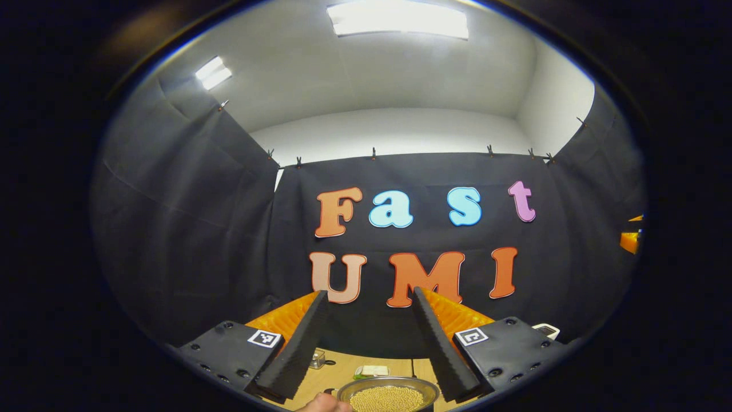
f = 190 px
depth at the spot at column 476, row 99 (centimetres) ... 173.9
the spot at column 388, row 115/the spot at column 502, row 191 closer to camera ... spot at column 502, row 191
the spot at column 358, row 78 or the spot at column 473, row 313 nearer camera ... spot at column 473, row 313
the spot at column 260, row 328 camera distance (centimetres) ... 6.9
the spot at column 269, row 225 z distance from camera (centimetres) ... 102.1
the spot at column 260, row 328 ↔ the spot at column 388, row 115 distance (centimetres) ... 261.3
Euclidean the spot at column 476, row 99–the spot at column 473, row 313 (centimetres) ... 283.0
